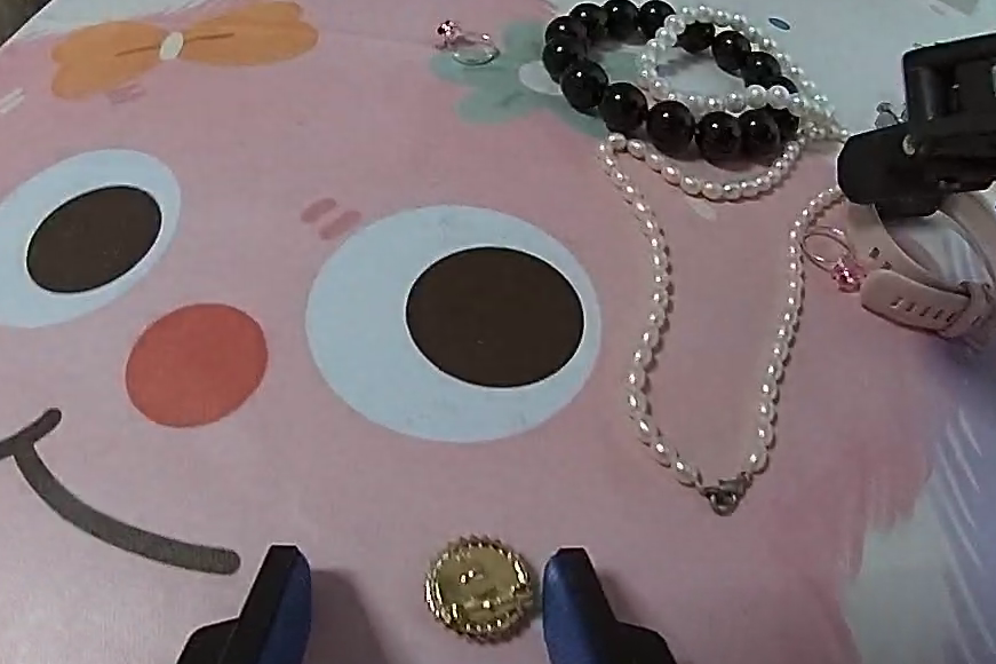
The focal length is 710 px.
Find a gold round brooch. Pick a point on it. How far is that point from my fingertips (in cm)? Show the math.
Where the fingertips would meet: at (416, 576), depth ≈ 13.1 cm
Gold round brooch: at (475, 591), depth ≈ 12.8 cm
Forward = object depth - fingertip depth = 12.8 - 13.1 = -0.3 cm
Right of the fingertips ≈ 1.1 cm
Down from the fingertips ≈ 0.2 cm
Distance = sqrt(forward^2 + right^2 + down^2) = sqrt((-0.3)^2 + 1.1^2 + 0.2^2) = 1.2 cm
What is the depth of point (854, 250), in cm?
17.4
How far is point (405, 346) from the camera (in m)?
0.159
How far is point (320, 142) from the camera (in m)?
0.197
